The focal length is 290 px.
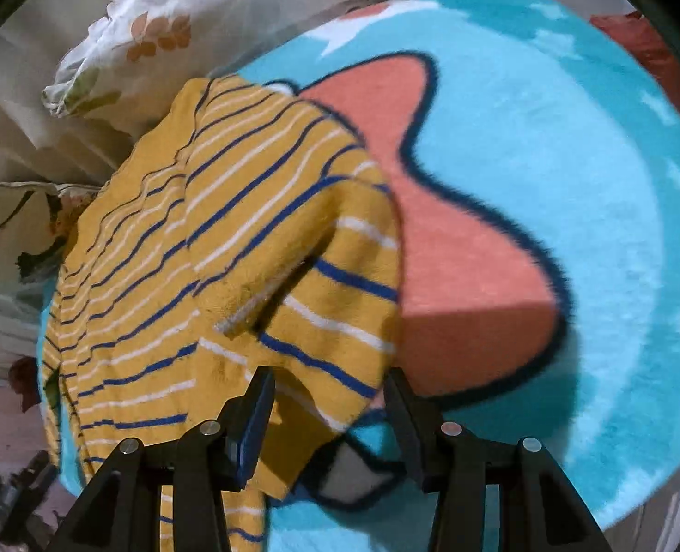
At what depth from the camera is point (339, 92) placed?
7.14 inches

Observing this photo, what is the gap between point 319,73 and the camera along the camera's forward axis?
19.9 centimetres

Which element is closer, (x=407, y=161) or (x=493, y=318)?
(x=493, y=318)

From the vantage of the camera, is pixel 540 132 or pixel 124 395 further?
pixel 124 395

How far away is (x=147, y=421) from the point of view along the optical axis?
0.16 meters

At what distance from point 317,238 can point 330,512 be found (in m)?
0.13

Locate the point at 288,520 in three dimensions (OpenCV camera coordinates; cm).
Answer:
(-2.6, 13.0, 10.9)

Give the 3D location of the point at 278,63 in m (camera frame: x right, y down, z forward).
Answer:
(-0.060, -0.224, 0.232)

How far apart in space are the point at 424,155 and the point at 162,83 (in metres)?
0.33

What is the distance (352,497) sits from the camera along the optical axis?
4.07 inches

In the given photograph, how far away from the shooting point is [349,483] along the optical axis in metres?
0.11

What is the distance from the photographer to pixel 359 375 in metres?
0.12

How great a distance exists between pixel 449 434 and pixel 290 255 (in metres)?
0.09

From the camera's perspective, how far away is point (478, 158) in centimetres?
12.7

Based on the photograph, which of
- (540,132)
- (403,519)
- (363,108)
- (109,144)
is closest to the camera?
(403,519)

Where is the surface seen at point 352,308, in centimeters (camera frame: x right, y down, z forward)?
(0.6, 1.4, 12.3)

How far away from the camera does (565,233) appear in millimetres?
101

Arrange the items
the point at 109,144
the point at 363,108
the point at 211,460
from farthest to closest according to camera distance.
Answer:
1. the point at 109,144
2. the point at 363,108
3. the point at 211,460

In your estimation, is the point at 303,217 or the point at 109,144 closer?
the point at 303,217

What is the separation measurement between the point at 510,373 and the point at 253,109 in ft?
0.79

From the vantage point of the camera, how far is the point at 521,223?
11.1 cm

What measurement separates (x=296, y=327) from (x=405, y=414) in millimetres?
63

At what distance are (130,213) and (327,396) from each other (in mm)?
276
